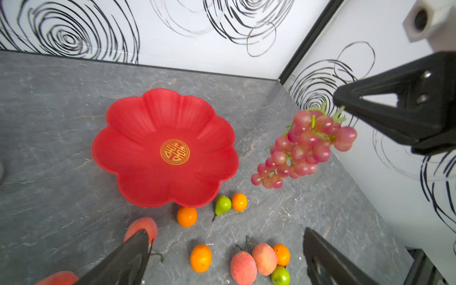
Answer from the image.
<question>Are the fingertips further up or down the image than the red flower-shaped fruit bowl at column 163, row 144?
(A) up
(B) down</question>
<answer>B</answer>
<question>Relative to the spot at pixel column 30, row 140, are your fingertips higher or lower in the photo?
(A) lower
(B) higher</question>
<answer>A</answer>
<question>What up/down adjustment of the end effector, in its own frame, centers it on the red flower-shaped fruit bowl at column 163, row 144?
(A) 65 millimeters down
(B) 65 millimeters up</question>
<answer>A</answer>
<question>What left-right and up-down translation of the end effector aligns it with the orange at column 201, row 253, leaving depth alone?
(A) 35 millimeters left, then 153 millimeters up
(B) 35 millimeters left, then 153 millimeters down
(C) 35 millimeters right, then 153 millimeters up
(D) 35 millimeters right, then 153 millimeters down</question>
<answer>B</answer>
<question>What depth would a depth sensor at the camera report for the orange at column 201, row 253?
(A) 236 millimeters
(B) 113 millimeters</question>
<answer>A</answer>
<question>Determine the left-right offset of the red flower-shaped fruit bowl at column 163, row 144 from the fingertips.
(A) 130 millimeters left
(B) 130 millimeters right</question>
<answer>A</answer>
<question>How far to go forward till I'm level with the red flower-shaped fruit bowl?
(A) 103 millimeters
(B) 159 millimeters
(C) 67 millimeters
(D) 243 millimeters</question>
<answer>D</answer>
